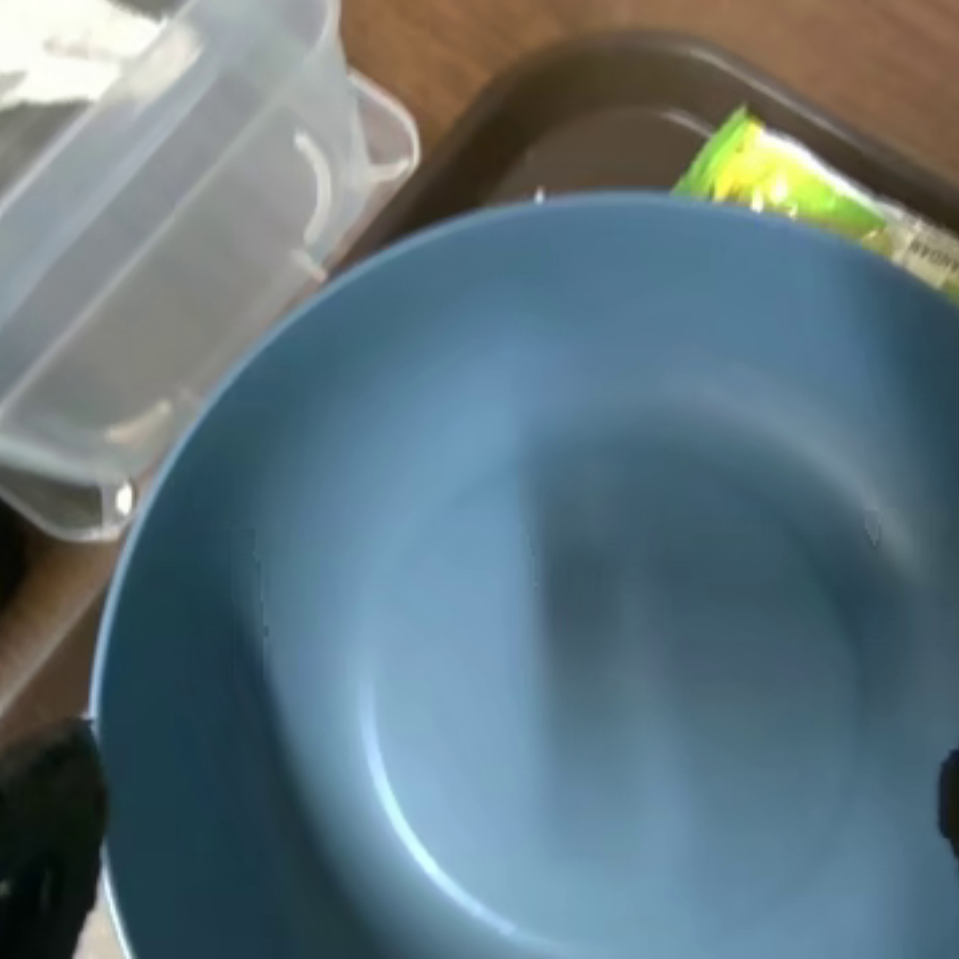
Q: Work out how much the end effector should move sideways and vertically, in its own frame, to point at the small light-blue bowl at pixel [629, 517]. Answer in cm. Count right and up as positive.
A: [2.9, -2.9]
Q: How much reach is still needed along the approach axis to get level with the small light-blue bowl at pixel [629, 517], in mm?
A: 120
